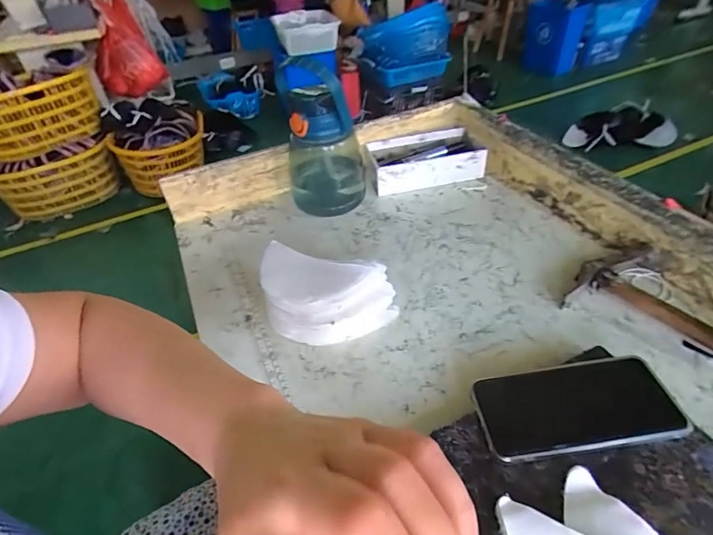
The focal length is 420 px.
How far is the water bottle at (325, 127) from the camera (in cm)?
63.3
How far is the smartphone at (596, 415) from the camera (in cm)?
37.0
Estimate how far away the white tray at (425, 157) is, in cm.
73.4
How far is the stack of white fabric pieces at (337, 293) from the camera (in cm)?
49.1
